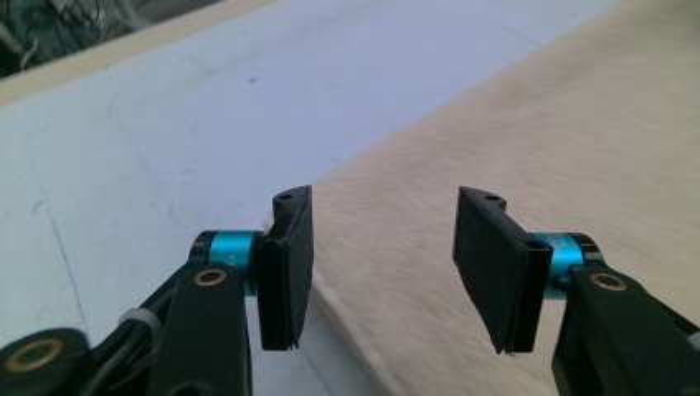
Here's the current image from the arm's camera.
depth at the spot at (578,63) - 25 centimeters
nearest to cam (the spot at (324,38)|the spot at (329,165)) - the spot at (329,165)
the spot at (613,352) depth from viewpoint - 5 centimeters
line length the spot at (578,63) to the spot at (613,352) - 26 centimeters
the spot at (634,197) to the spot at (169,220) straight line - 24 centimeters
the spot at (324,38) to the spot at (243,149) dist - 13 centimeters
